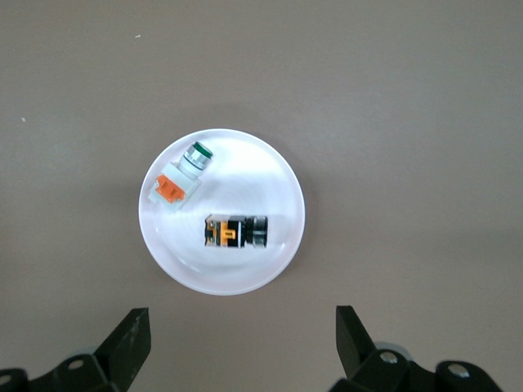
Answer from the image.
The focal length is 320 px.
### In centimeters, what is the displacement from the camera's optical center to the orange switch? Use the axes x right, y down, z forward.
(-2.9, 3.7, 33.0)

